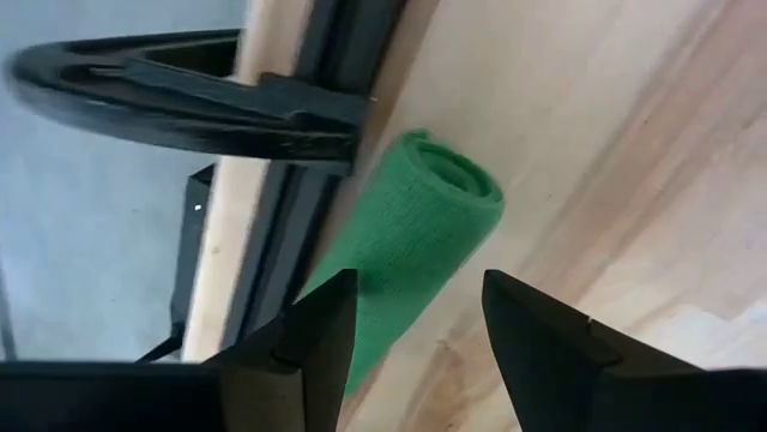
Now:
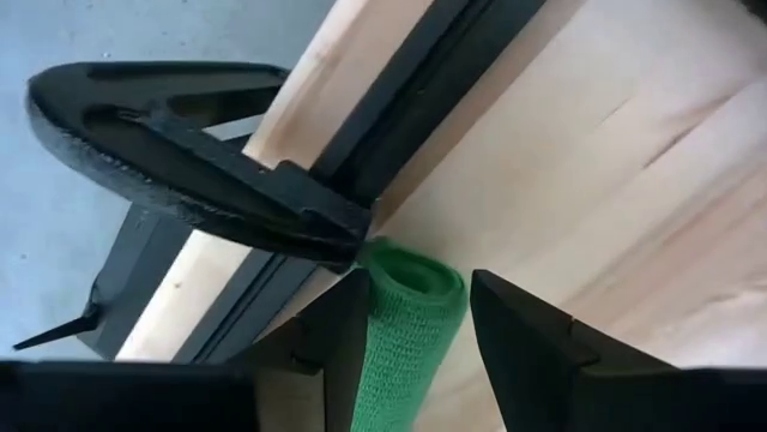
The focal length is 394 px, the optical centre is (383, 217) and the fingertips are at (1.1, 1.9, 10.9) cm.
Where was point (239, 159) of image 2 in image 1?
[220, 84]
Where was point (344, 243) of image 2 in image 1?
[344, 135]
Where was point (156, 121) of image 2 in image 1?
[134, 72]
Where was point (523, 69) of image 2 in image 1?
out of view
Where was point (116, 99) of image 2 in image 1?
[93, 61]
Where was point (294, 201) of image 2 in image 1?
[281, 108]
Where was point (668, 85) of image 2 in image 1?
out of view
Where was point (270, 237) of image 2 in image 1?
[266, 142]
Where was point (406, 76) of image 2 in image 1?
out of view
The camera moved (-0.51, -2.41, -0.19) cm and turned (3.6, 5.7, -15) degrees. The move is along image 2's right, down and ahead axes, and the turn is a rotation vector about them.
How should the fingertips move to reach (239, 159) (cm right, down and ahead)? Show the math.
In image 1: (220, 84)
Lens distortion: small
Corrected for the turn = (220, 84) rotated by (-3.6, -5.7, 15) degrees = (215, 63)
Parallax in y = 63 - 159 = -96 px
Pixels from centre = 63 - 217 = -154 px
Depth = (focal length × move down - pixels from centre × move ahead) / parallax = (394 × (-2.41) - (-154) × (-0.19)) / (-96) = (-949.54 - 29.26) / (-96) = -978.8 / (-96) = 10.2 cm
Right of the camera = (x - centre x) × depth / focal length = (239 - 383) × 10.2 / 394 = -3.7 cm
Down from the camera = (y - centre y) × depth / focal length = (159 - 217) × 10.2 / 394 = -1.5 cm
From the fingertips = (right, down, depth) - fingertips = (-3.7, -1.5, 10.2) - (1.1, 1.9, 10.9) = (-4.8, -3.4, -0.7) cm
Between the fingers? no
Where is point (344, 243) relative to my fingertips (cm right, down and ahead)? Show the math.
In image 1: (344, 135)
Lens distortion: small
Corrected for the turn = (344, 135) rotated by (-3.6, -5.7, 15) degrees = (325, 147)
Parallax in y = 147 - 243 = -96 px
Pixels from centre = 147 - 217 = -70 px
Depth = (focal length × move down - pixels from centre × move ahead) / parallax = (394 × (-2.41) - (-70) × (-0.19)) / (-96) = (-949.54 - 13.3) / (-96) = -962.84 / (-96) = 10.0 cm
Right of the camera = (x - centre x) × depth / focal length = (344 - 383) × 10.0 / 394 = -1.0 cm
Down from the camera = (y - centre y) × depth / focal length = (243 - 217) × 10.0 / 394 = 0.7 cm
From the fingertips = (right, down, depth) - fingertips = (-1.0, 0.7, 10.0) - (1.1, 1.9, 10.9) = (-2.1, -1.2, -0.9) cm
Between the fingers? maybe
